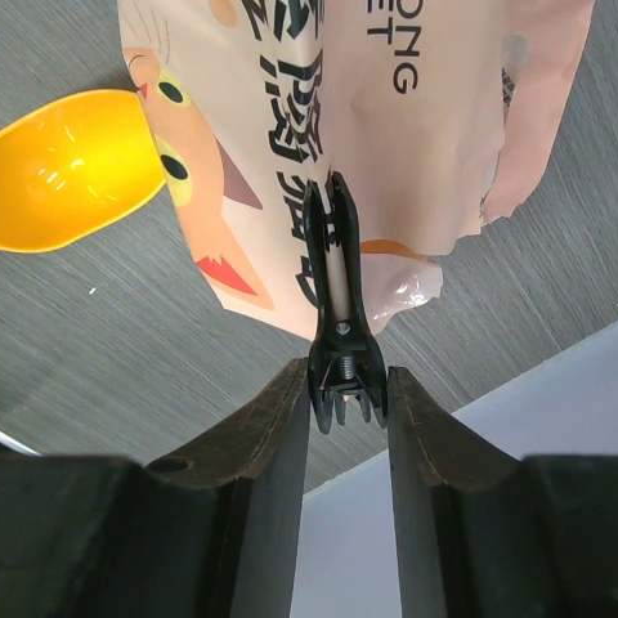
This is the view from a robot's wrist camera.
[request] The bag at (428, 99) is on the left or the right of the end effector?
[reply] Right
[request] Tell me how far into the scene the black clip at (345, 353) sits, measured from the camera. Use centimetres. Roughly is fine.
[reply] Around 15 centimeters
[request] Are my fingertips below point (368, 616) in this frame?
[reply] No
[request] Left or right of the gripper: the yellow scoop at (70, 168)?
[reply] Left
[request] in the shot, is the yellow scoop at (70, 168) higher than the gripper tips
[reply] Yes
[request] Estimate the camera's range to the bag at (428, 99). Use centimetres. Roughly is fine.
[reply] Around 14 centimeters
